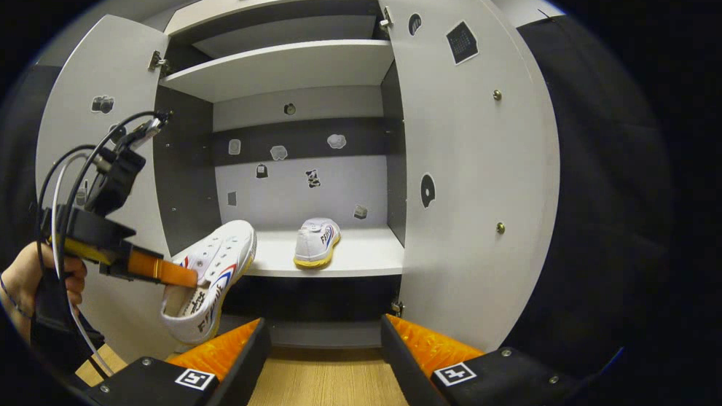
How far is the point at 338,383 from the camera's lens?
0.384 meters

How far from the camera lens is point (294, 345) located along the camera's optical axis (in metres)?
0.414

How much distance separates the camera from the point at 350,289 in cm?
65.6

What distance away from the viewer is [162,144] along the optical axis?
0.339 metres

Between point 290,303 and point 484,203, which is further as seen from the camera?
point 290,303

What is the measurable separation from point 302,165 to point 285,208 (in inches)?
5.79

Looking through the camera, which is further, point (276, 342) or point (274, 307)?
point (274, 307)

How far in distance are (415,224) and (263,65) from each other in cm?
45.1

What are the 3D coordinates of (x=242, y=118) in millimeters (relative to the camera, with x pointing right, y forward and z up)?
(-326, 565, 282)

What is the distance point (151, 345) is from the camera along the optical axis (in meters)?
0.217

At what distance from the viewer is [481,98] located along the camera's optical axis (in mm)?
139

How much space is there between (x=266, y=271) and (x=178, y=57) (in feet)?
1.992

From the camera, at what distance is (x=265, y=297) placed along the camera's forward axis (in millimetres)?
591

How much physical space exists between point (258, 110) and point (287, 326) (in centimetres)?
66.1

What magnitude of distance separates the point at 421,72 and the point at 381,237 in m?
0.411

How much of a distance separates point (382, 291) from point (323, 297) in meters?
0.174

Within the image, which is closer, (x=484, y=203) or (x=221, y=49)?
(x=484, y=203)

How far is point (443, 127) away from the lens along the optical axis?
214 millimetres

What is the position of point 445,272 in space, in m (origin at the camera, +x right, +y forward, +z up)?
(0.090, 0.221, -0.080)

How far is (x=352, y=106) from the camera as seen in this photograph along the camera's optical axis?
59.0cm

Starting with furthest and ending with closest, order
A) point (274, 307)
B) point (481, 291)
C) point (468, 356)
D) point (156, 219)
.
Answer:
point (274, 307), point (156, 219), point (481, 291), point (468, 356)

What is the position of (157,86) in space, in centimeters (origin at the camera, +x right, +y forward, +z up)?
(-40.6, 28.2, 29.4)

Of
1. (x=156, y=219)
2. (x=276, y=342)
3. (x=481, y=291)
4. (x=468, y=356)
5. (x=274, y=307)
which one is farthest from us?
(x=274, y=307)
